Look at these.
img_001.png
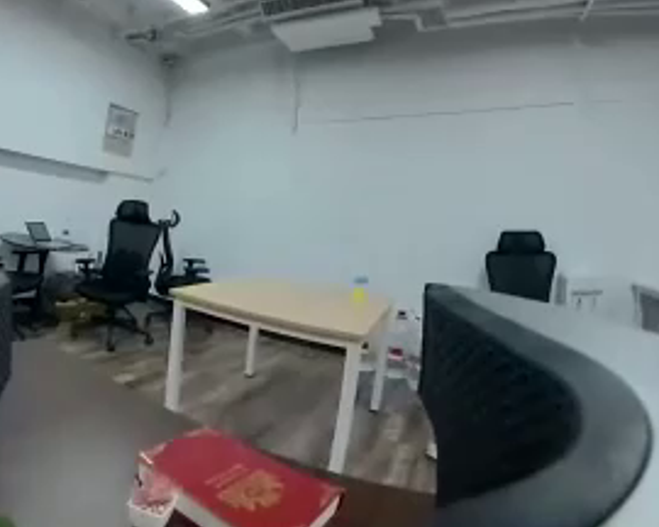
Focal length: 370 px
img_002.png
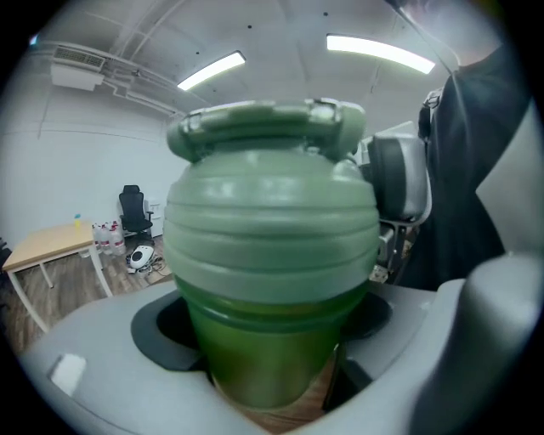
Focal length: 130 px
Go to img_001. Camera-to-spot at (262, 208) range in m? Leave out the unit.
3.76
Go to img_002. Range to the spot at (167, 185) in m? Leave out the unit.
2.71
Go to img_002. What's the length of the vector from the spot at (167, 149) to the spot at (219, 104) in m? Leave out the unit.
2.04
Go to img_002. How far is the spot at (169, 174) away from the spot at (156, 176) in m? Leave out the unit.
0.35
